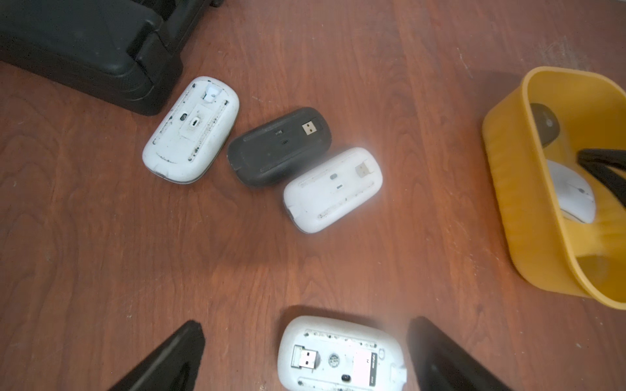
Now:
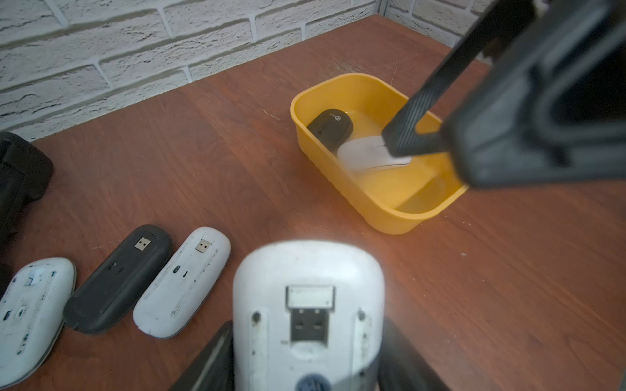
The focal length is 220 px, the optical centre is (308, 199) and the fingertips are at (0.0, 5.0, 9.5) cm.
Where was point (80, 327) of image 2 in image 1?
[241, 172]
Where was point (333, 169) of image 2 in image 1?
[524, 181]
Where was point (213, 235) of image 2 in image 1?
[373, 165]
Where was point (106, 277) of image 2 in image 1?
[271, 140]
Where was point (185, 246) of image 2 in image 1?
[347, 158]
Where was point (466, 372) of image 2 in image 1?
out of view
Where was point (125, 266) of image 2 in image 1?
[289, 140]
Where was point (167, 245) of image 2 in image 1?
[328, 145]
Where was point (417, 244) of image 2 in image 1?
[541, 304]
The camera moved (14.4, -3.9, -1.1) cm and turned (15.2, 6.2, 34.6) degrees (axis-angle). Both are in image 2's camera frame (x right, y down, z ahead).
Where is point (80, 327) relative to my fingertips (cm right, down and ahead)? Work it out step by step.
Match in image 1: (241, 172)
Lens distortion: small
Without the rotation = (241, 172) rotated by (-15.2, -6.2, -34.6) degrees = (227, 281)
Parallax in x = 227 - 80 = 147 px
Pixels from centre = 227 - 308 = -81 px
Depth = (focal length * move right - pixels from centre * move ahead) / parallax = (220 * 14.4 - (-81) * (-1.1)) / 147 = (3168 - 89.1) / 147 = 3078.9 / 147 = 20.9 cm
Right of the camera: about -21.9 cm
Down from the camera: about 11.4 cm
From the fingertips = (right, down, depth) - fingertips = (-21.9, 11.4, 20.9) - (0.0, 5.0, 9.5) = (-21.9, 6.4, 11.4) cm
If I closed now, would that point be between the fingertips? no
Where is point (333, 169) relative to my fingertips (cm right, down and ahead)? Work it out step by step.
Match in image 1: (524, 181)
Lens distortion: small
Without the rotation = (524, 181) rotated by (-15.2, -6.2, -34.6) degrees = (448, 137)
Parallax in x = 448 - 333 = 115 px
Pixels from centre = 448 - 308 = 140 px
Depth = (focal length * move right - pixels from centre * move ahead) / parallax = (220 * 14.4 - 140 * (-1.1)) / 115 = (3168 - (-154)) / 115 = 3322 / 115 = 28.9 cm
Right of the camera: about 3.2 cm
Down from the camera: about -3.7 cm
From the fingertips = (right, down, depth) - fingertips = (3.2, -3.7, 28.9) - (0.0, 5.0, 9.5) = (3.2, -8.7, 19.4) cm
If I closed now, would that point be between the fingertips? no
